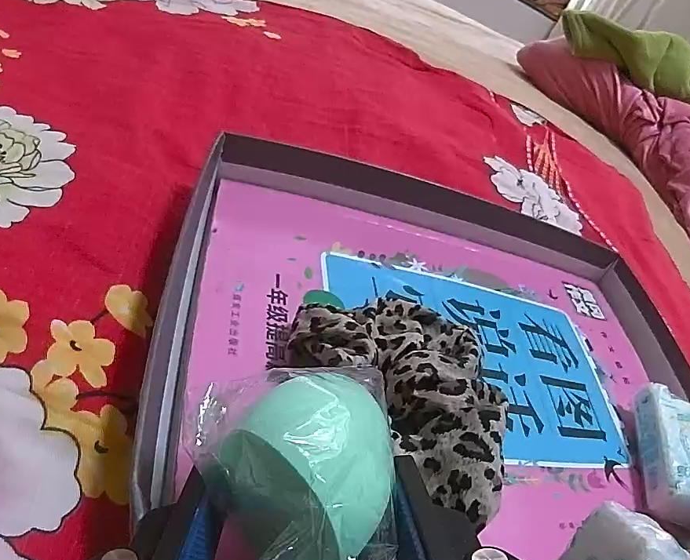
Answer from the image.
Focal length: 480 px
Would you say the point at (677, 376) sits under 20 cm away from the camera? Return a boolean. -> False
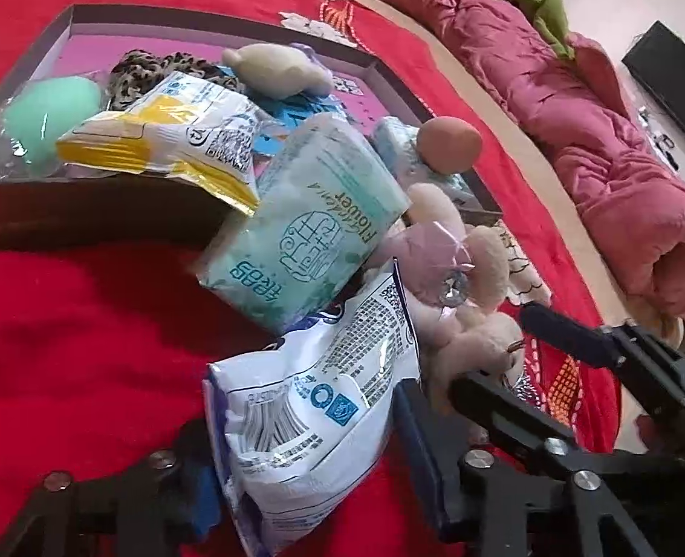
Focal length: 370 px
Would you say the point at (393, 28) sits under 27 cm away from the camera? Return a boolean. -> False
